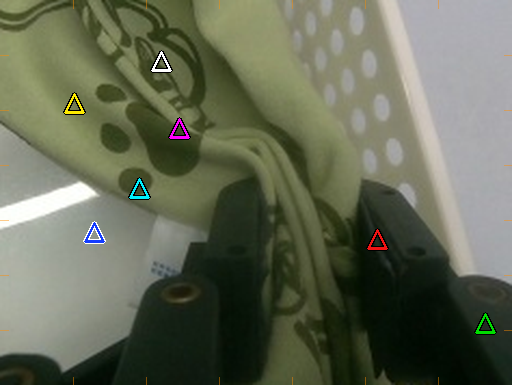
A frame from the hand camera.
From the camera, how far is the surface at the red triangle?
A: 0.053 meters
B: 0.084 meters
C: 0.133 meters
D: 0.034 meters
B: 0.084 meters
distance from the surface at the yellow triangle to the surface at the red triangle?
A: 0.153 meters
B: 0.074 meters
B: 0.074 meters
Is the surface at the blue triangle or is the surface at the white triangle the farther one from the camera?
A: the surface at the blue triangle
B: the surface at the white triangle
A: the surface at the blue triangle
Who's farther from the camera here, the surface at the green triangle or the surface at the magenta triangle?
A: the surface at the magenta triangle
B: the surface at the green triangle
A: the surface at the magenta triangle
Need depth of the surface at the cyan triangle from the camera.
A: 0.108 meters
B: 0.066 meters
A: 0.108 meters
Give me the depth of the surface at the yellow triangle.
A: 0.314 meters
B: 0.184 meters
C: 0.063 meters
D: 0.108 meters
D: 0.108 meters
